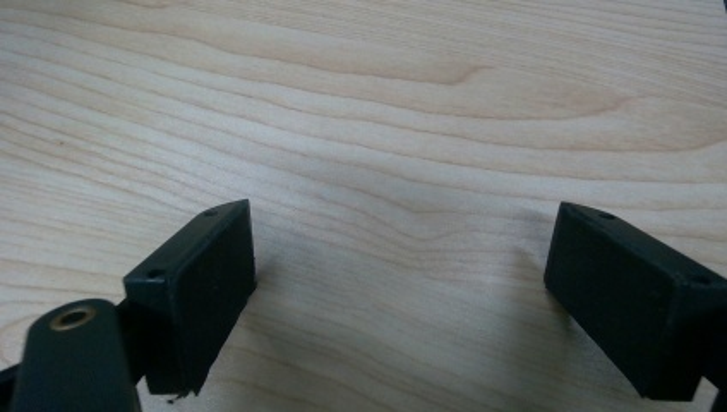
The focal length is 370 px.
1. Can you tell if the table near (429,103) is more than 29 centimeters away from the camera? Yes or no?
no
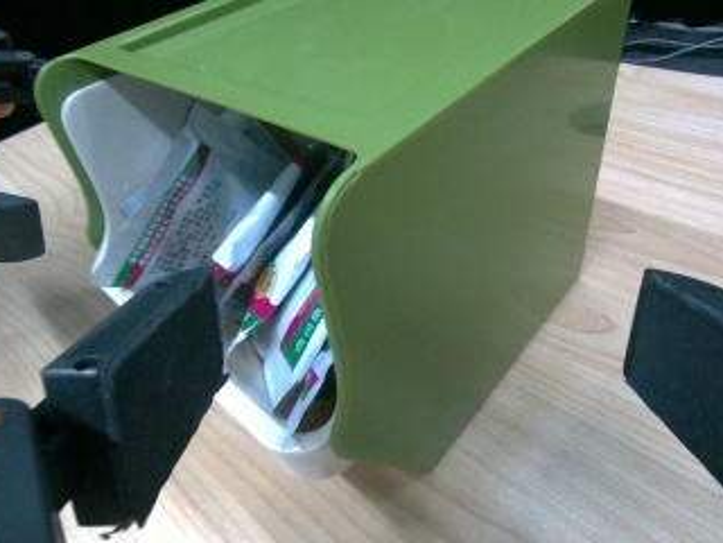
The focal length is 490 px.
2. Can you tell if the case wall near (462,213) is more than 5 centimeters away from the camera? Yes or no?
yes
